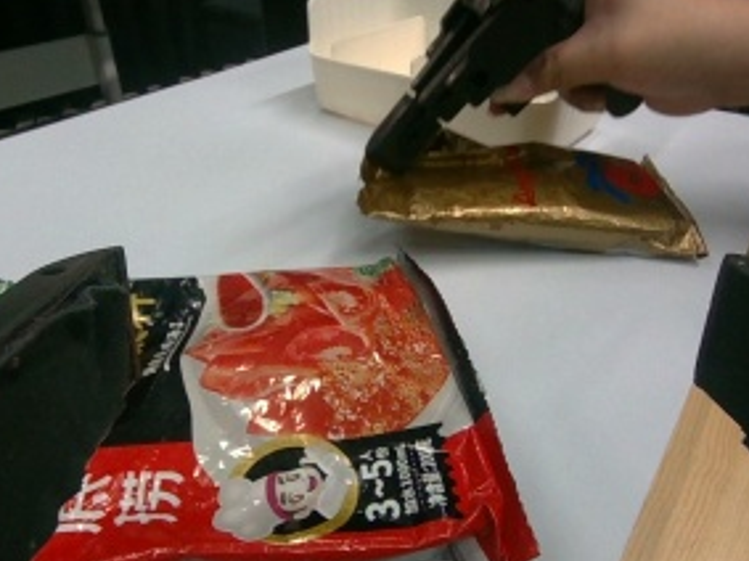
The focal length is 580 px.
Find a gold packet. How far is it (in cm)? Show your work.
Pixel: (533, 191)
Opposite edges: (363, 167), (692, 217)
Size in the image = √((692 - 363)² + (217 - 167)²) = 333 px
Physical size ≈ 18.5 cm
Distance = focal length · physical size / size in the image = 580 · 18.5 / 333 = 32.2 cm
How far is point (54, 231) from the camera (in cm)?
33.9
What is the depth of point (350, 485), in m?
0.164
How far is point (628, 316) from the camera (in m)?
0.276
